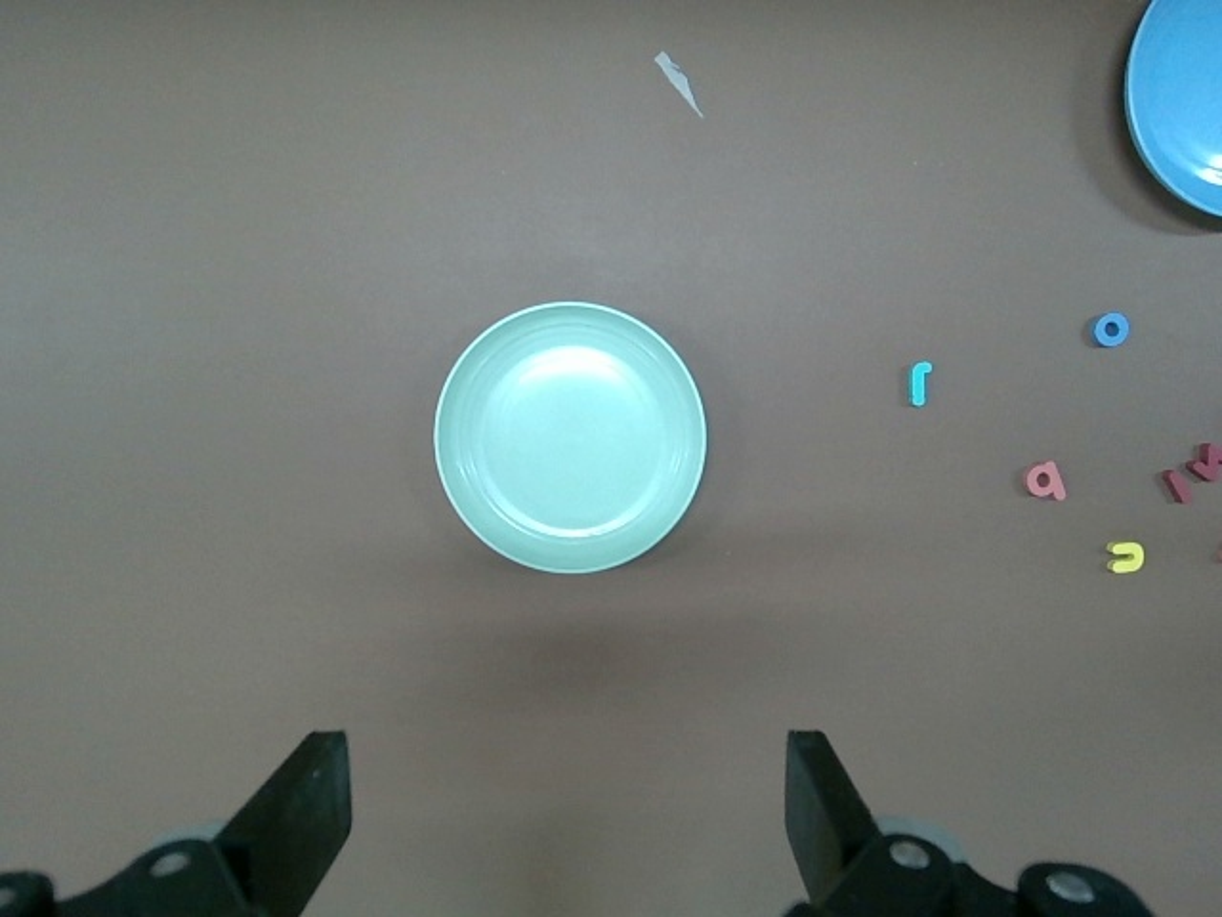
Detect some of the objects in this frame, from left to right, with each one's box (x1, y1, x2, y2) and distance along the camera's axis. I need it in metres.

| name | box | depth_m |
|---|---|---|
| mint green plate | [435, 302, 706, 573] | 0.555 |
| red plastic letter | [1025, 460, 1067, 501] | 0.566 |
| blue letter o | [1092, 311, 1130, 348] | 0.551 |
| red plastic letter | [1163, 470, 1191, 504] | 0.564 |

